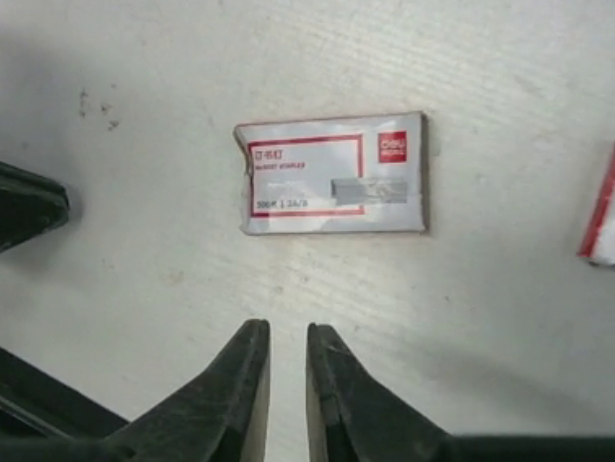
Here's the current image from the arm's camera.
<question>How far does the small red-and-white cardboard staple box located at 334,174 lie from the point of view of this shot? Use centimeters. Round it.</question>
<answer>22 cm</answer>
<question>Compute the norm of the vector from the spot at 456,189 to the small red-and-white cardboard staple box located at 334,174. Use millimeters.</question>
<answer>41 mm</answer>
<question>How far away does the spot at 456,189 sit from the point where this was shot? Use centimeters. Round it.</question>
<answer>22 cm</answer>
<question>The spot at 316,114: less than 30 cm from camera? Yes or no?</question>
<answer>Yes</answer>
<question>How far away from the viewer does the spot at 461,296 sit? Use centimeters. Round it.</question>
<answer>22 cm</answer>
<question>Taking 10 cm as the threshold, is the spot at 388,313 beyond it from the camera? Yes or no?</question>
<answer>Yes</answer>
